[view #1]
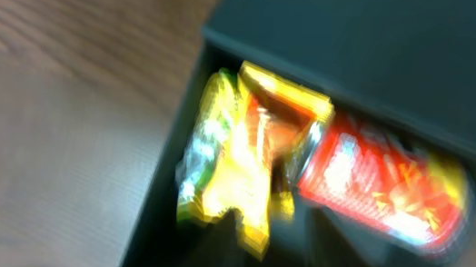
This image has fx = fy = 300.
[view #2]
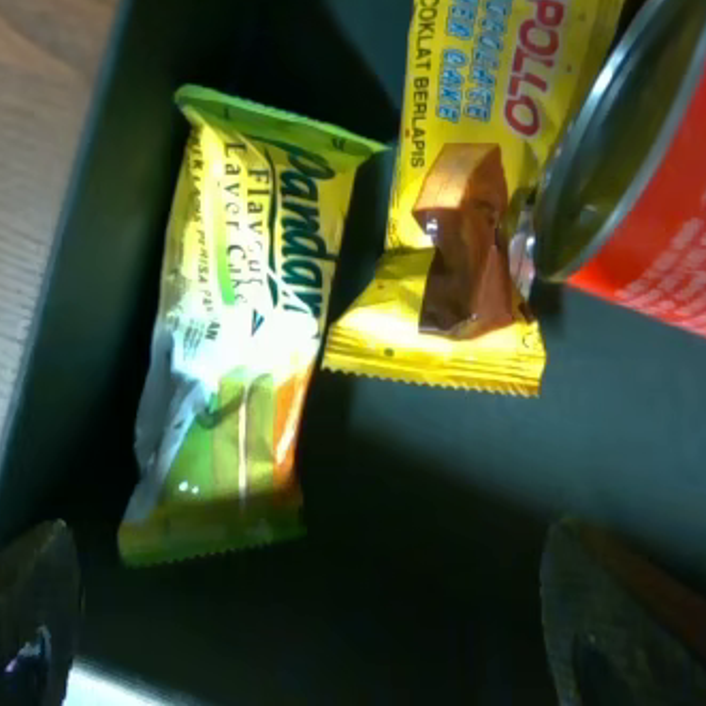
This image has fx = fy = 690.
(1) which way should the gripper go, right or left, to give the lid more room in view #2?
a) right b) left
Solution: b) left
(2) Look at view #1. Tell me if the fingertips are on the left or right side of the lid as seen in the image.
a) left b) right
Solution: a) left
